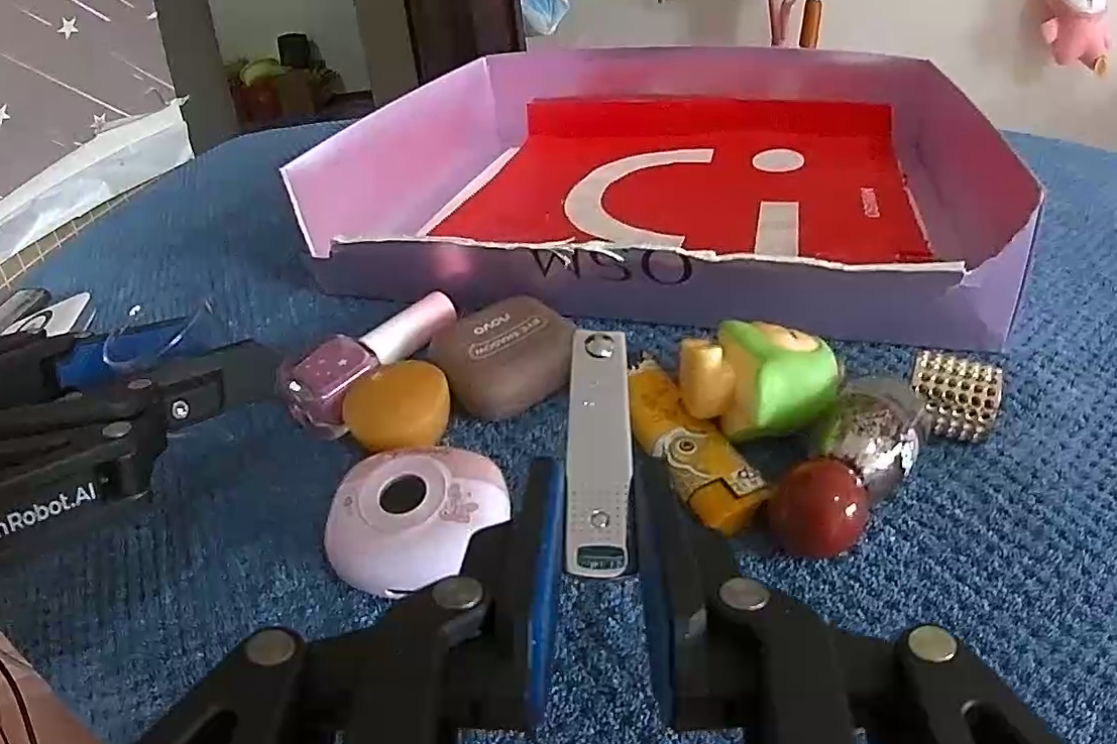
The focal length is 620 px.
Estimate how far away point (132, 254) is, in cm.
37.5
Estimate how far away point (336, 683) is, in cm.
6.1
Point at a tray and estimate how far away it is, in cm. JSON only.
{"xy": [676, 286], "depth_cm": 21.8}
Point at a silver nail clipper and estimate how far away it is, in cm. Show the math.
Position in the image: (597, 448)
Edges: (565, 454), (633, 454)
Span in pixels = 633 - 565 = 68 px
True span ≈ 1.3 cm
Distance from the camera = focal length · true span / span in pixels = 620 · 1.3 / 68 = 11.9 cm
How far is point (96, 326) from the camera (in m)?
0.289
